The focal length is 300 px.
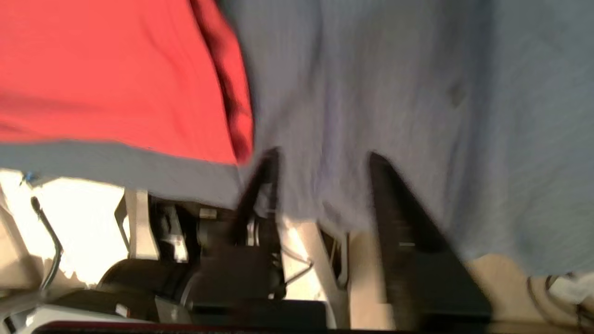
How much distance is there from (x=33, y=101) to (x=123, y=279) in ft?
1.185

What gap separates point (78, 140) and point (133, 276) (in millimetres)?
335

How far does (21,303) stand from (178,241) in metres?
0.353

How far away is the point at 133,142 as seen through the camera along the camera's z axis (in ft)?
0.661

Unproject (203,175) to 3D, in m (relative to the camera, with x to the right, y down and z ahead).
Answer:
(-0.064, 0.007, 0.209)

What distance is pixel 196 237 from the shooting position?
759 millimetres

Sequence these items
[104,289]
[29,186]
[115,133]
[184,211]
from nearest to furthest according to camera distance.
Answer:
[115,133]
[104,289]
[184,211]
[29,186]

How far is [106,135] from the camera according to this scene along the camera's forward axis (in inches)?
8.05

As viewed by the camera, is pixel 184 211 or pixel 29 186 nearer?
pixel 184 211

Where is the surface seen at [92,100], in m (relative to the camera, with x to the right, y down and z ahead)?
(-0.131, -0.041, 0.193)

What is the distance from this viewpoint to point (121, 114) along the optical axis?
194 mm

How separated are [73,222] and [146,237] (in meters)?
0.708

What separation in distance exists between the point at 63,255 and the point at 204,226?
1.072 metres

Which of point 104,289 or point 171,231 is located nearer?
point 104,289

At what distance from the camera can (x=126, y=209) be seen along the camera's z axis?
0.739 m

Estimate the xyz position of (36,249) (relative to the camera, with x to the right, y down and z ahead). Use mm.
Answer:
(-1205, 398, 1395)

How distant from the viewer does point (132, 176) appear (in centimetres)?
23.2

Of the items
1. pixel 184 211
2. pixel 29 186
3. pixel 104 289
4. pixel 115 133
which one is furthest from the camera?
pixel 29 186

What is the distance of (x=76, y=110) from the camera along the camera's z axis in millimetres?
200

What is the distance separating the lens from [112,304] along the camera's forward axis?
1.383 ft

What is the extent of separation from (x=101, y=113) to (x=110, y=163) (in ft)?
0.159

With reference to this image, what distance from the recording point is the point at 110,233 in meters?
1.167
